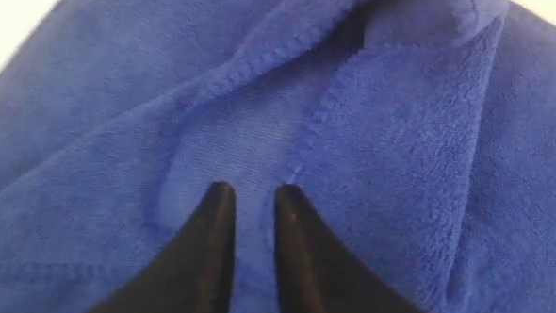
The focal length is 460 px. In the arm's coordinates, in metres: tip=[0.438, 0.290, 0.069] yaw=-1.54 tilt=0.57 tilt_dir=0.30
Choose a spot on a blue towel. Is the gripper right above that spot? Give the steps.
Blue towel: at (251, 40)
Where the gripper would land: (271, 211)
Offset right in the image ≈ -0.008 m
Offset up in the image ≈ 0.065 m
Image right, in the arm's axes = (cos(yaw), sin(yaw)) = (cos(-1.54), sin(-1.54)) = (0.031, -1.000)
Image up, in the arm's axes = (-sin(yaw), cos(yaw)) = (1.000, 0.031)
Move = offset right · image right + offset up · image up = -0.008 · (0.031, -1.000) + 0.065 · (1.000, 0.031) = (0.065, 0.010) m
Goal = tip + move = (0.438, 0.290) + (0.065, 0.010) = (0.503, 0.300) m
Distance to move = √(0.065² + 0.010²) = 0.066 m
Lined up (within 0.02 m)? 0.066 ≥ 0.02, so no
